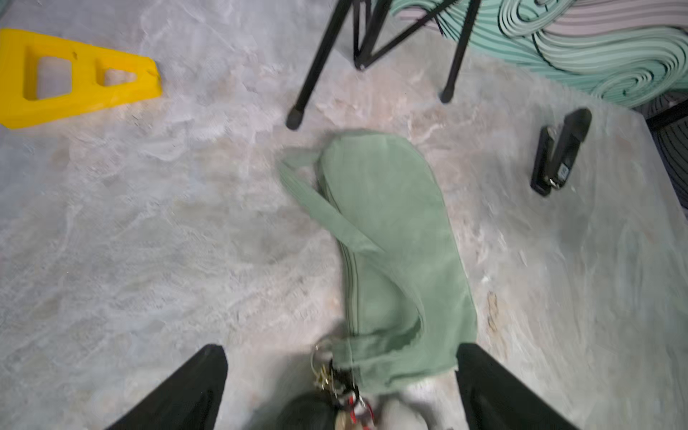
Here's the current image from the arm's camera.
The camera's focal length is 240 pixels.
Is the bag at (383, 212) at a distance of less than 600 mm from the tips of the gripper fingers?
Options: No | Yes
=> Yes
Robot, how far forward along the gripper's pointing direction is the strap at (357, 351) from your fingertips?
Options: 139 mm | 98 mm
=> 98 mm
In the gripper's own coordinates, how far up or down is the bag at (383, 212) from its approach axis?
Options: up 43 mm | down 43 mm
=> down 43 mm
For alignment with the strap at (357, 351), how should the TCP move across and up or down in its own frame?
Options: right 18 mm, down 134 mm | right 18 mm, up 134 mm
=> right 18 mm, down 134 mm
